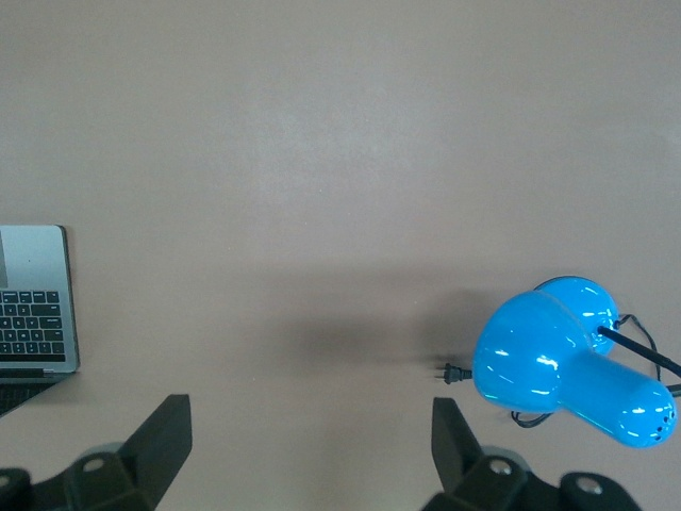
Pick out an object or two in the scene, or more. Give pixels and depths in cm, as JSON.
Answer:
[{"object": "laptop", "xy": [38, 302], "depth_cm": 57.3}, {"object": "blue desk lamp", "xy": [574, 373], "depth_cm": 33.0}]

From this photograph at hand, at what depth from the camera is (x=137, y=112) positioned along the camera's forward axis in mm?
541

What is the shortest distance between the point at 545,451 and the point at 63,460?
28.53 inches

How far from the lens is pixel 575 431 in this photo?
1.987ft

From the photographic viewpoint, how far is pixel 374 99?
538 millimetres

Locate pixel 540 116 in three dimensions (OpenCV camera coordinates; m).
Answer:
(0.260, -0.186, 0.540)

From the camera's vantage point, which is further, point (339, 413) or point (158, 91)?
point (339, 413)

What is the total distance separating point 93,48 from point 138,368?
43.9 cm

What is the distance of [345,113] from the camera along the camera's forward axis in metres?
0.540

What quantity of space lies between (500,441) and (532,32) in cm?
56.9

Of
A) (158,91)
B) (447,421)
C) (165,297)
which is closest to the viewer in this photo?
(447,421)

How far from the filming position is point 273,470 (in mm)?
616

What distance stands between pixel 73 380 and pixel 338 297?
0.407 metres

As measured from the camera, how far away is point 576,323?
36.4 centimetres

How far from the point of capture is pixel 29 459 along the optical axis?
61.5cm

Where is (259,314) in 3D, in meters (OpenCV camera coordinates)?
(-0.118, 0.081, 0.581)

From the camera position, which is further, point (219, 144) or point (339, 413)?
point (339, 413)

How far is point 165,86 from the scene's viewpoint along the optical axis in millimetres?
536
